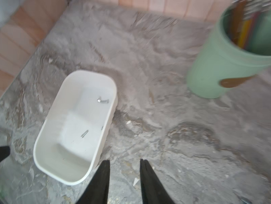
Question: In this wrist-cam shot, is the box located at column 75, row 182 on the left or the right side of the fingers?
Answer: Left.

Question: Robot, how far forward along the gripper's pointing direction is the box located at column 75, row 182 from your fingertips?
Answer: Roughly 7.7 cm.

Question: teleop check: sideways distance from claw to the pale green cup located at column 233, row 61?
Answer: 17.9 cm to the right.

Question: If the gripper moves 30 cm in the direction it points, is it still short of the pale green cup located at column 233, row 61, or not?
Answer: No.

